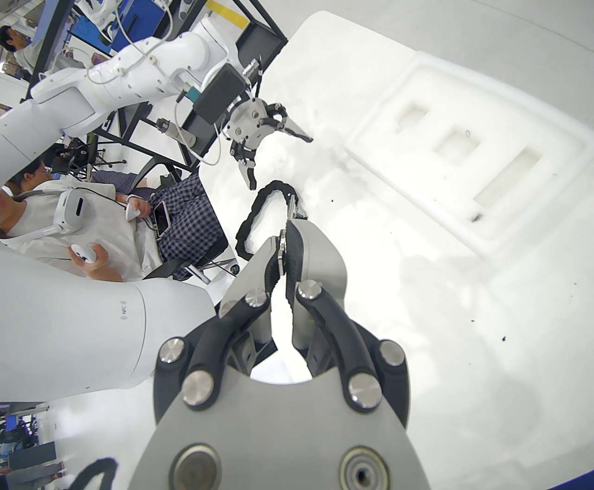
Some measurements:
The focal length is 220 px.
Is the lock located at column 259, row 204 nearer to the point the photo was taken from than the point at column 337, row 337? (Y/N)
N.
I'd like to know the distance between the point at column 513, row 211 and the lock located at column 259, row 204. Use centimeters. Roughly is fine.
47 cm
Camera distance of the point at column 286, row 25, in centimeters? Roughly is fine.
Close to 155 cm.
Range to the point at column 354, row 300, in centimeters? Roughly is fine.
It's 41 cm away.
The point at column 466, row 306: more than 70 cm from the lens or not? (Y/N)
N.
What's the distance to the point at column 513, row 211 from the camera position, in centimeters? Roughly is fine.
Somewhere near 27 cm.
